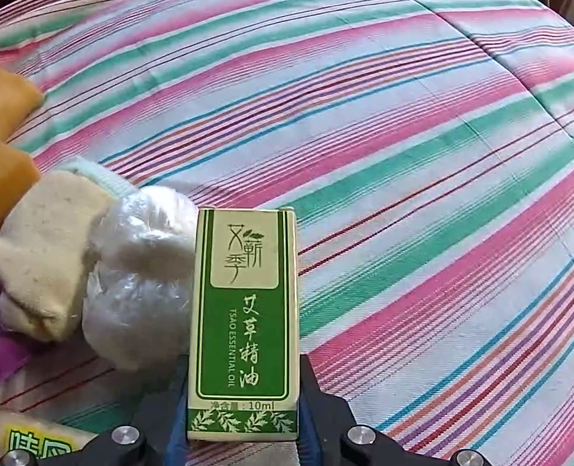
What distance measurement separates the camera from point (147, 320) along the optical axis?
11.2 centimetres

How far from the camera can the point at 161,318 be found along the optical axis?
0.114 metres

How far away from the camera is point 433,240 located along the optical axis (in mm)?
160

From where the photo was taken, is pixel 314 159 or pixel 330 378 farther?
pixel 314 159

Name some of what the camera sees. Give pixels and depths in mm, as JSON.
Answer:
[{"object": "snack packet", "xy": [39, 449], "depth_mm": 92}, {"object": "striped cloth", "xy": [451, 162], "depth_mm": 183}, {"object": "cream cloth roll", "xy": [46, 252], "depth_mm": 114}]

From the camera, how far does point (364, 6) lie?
26.8 cm

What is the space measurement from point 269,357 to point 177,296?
0.040 m

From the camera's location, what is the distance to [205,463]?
0.366 feet

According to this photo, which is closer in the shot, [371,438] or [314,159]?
[371,438]

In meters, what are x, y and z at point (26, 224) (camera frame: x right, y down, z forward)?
(-0.100, -0.006, 0.116)

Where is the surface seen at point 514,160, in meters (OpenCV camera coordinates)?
(0.139, -0.046, 0.188)

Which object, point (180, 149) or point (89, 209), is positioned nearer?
point (89, 209)

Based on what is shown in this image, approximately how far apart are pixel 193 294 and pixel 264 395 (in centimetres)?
3.5

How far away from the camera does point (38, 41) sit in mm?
258

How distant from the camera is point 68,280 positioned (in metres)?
0.114

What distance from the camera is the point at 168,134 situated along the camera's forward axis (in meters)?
0.190

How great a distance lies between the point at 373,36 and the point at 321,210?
16.5cm

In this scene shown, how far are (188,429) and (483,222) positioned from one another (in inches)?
6.28
